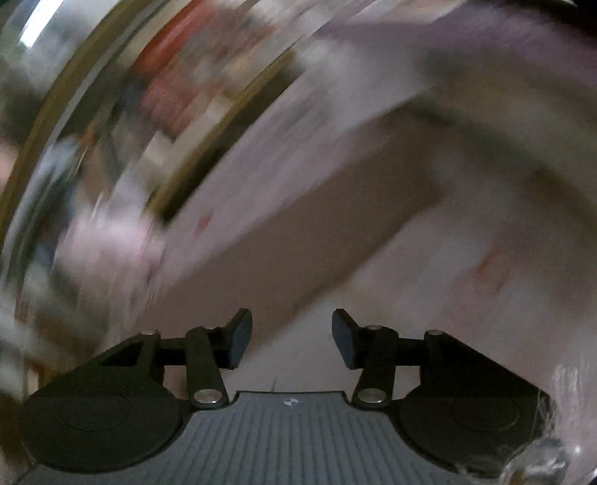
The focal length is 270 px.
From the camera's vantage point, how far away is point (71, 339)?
443 millimetres

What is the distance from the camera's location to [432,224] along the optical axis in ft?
0.565

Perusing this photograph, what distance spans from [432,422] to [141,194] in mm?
558

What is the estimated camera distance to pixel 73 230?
0.362 meters

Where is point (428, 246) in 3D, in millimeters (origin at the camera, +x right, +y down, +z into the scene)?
(92, -1, 168)

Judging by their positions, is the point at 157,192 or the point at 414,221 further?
the point at 157,192

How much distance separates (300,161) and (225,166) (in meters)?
0.176

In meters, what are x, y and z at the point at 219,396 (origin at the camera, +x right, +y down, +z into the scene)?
(-0.016, 0.034, 0.056)

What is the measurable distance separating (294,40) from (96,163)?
444 millimetres

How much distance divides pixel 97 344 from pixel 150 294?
22.4cm

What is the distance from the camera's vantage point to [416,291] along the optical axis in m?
0.161

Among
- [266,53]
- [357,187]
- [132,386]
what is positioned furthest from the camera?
[266,53]

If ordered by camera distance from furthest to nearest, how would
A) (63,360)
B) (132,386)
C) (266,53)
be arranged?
(63,360), (266,53), (132,386)

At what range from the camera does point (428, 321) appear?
0.485 feet

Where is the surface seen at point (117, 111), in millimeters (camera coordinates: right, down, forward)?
(-325, -261, 409)

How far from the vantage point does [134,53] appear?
34.7 cm

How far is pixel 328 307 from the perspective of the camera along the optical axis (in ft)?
0.653

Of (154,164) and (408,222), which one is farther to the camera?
(154,164)

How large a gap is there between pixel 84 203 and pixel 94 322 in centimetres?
26.0

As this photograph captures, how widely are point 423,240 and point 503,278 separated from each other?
0.203ft

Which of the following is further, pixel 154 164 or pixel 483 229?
pixel 154 164

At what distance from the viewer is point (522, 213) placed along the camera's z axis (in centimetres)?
13.0

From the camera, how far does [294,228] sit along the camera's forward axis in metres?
0.254
